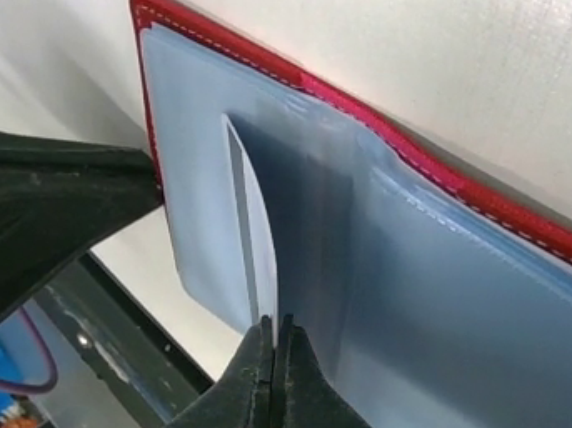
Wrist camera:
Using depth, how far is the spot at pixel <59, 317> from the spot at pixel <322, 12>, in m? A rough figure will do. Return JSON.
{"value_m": 0.38}
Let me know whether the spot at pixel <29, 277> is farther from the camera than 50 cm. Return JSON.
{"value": false}
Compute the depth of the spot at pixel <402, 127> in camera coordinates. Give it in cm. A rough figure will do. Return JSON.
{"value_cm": 12}
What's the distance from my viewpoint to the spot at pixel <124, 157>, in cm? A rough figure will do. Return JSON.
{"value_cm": 20}
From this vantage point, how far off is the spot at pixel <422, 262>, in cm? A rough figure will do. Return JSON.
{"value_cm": 12}
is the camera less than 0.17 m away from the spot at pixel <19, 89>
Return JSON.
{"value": false}
